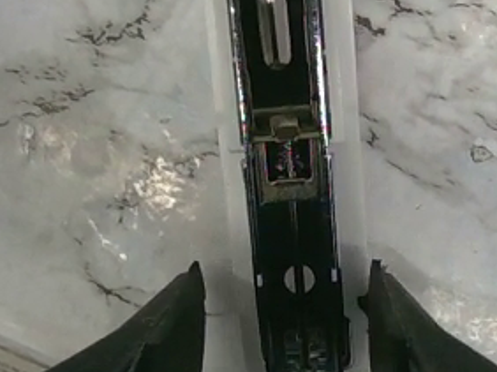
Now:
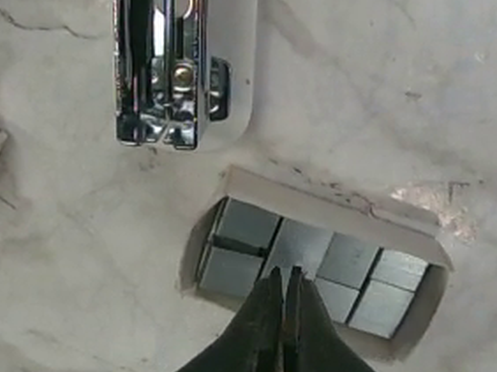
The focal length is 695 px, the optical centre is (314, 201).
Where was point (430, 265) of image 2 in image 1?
out of view
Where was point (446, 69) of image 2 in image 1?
out of view
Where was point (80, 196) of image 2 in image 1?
out of view
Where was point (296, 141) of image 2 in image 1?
hidden
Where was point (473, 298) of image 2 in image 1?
out of view
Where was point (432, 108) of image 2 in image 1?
out of view
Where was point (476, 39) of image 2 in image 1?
out of view
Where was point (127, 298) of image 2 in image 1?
out of view
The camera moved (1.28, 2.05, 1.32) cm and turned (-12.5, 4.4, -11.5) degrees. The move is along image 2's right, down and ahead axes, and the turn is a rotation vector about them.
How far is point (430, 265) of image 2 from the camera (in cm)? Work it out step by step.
Same point in image 1: out of view, so can't triangulate
Estimated depth ~ 16.9 cm
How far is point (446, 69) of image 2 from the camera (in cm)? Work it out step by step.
Same point in image 1: out of view, so can't triangulate
Estimated depth ~ 15.2 cm
